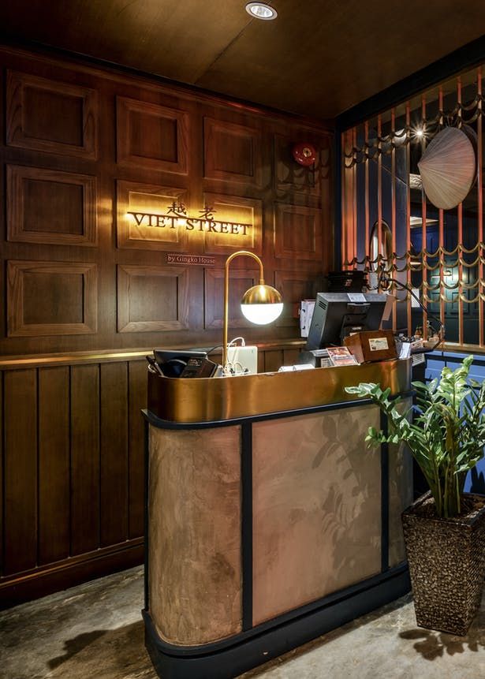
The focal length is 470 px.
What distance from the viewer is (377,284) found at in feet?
12.7

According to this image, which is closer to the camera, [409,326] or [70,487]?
[70,487]

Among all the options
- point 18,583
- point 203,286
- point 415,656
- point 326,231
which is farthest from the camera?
point 326,231

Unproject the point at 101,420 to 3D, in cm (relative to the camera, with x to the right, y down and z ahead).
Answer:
(-85, 49, 281)

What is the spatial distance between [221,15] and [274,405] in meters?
2.00

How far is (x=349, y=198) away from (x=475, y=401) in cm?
217

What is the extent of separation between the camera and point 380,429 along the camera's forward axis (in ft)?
7.57

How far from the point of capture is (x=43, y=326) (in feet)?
8.76

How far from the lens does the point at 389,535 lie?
7.72 ft

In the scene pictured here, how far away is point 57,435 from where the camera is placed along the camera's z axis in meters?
2.68

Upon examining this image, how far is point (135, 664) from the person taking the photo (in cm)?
201

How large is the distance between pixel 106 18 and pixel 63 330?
1.66m

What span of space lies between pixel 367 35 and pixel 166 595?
2990mm

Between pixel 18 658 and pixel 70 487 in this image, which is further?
pixel 70 487

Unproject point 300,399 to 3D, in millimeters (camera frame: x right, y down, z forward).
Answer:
(255, 262, 2041)

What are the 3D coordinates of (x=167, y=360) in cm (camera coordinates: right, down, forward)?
(-33, 9, 208)

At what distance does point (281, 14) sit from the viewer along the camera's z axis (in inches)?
94.4

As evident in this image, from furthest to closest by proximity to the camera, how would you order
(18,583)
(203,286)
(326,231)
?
(326,231), (203,286), (18,583)

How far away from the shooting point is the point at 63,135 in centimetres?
271

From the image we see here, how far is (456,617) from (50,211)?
9.60 feet

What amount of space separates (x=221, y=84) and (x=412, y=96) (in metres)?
1.31

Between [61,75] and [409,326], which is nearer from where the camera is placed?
[61,75]

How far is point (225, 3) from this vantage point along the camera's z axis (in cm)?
229
